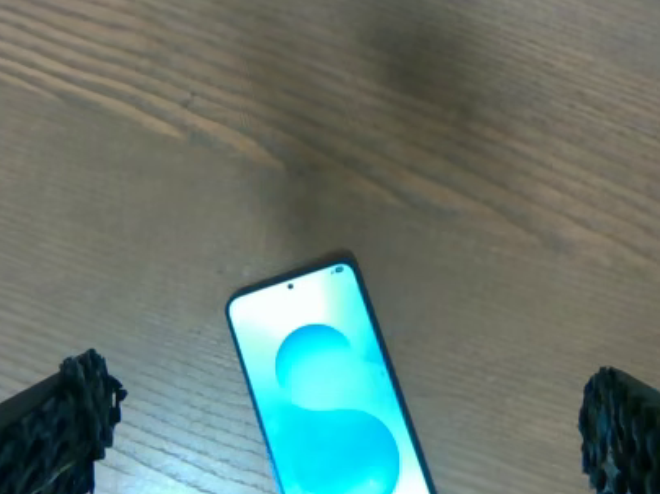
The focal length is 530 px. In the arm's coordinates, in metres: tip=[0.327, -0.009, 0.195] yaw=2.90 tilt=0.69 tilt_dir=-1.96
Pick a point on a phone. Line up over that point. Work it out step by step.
Phone: pixel (341, 442)
Spot straight below the gripper: (302, 356)
Offset right in the picture ≈ 0.021 m
Offset up in the picture ≈ -0.044 m
Picture right, in the arm's axes = (cos(yaw), sin(yaw)) = (cos(2.90), sin(2.90)) = (-0.971, 0.239)
Picture up, in the arm's axes = (-sin(yaw), cos(yaw)) = (-0.239, -0.971)
Move = offset right × picture right + offset up × picture up = 0.021 × (-0.971, 0.239) + (-0.044) × (-0.239, -0.971) = (-0.010, 0.048) m
Goal = tip + move = (0.327, -0.009) + (-0.010, 0.048) = (0.317, 0.039) m
Distance to move = √((-0.010)² + 0.048²) = 0.049 m
Lined up to begin with (within 0.02 m)? 0.049 ≥ 0.02, so no
